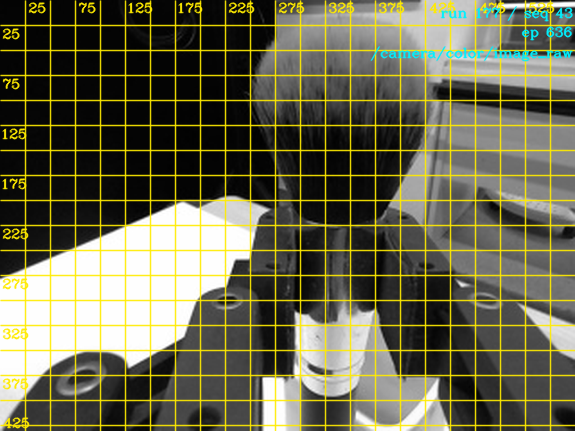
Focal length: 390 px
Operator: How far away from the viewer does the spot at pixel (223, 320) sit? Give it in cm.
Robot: 6.6 cm
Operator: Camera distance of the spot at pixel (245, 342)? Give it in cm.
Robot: 6.1 cm
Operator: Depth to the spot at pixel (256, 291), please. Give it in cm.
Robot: 7.7 cm
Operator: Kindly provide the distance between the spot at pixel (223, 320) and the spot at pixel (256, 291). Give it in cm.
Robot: 1.2 cm
